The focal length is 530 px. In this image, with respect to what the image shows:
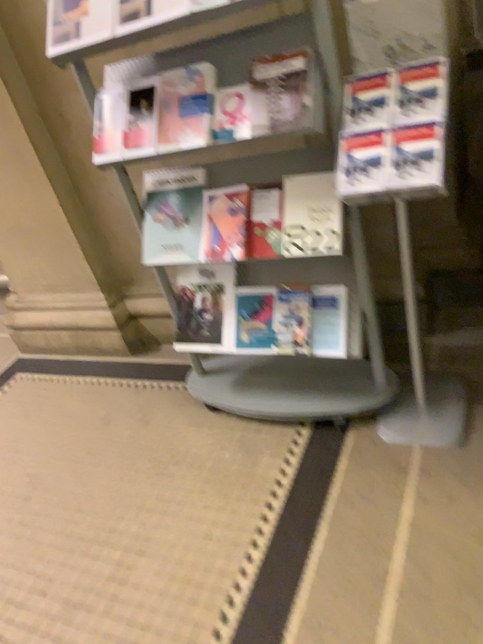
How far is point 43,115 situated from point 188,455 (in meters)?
1.38

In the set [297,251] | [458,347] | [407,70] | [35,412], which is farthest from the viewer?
[35,412]

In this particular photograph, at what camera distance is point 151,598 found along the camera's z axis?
1366 millimetres

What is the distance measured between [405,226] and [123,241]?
1342 millimetres

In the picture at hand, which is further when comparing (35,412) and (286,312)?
(35,412)

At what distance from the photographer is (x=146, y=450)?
1.86 m

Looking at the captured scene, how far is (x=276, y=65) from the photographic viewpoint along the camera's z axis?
49.1 inches

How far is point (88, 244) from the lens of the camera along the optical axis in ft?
7.42

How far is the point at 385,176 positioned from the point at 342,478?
2.81ft

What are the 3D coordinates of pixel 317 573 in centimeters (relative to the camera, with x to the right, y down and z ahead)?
(19, 63, 130)

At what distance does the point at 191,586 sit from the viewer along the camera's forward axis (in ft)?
4.47

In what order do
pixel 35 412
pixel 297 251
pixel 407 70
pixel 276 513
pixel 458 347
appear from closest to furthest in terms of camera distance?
pixel 407 70
pixel 297 251
pixel 276 513
pixel 458 347
pixel 35 412

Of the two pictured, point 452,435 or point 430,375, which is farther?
point 430,375

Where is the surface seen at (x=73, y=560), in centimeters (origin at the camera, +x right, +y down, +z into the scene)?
(-49, 71, 154)

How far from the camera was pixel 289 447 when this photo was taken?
5.54ft

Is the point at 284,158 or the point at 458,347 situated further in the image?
the point at 458,347

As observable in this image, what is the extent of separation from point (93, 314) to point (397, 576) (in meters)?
1.66

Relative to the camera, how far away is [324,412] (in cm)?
168

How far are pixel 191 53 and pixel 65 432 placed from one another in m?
1.44

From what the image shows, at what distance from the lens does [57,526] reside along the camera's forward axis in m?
1.68

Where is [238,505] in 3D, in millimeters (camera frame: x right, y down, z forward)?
(-4, 554, 1546)

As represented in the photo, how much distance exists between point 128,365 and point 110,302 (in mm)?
291

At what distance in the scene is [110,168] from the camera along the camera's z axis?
6.47 feet
